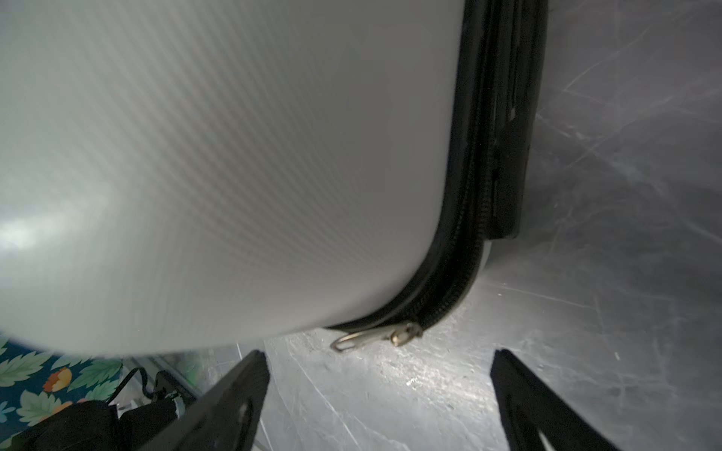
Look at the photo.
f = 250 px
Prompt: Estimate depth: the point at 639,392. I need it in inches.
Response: 5 inches

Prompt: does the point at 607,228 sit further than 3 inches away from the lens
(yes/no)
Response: yes

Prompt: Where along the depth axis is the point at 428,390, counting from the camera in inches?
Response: 8 inches

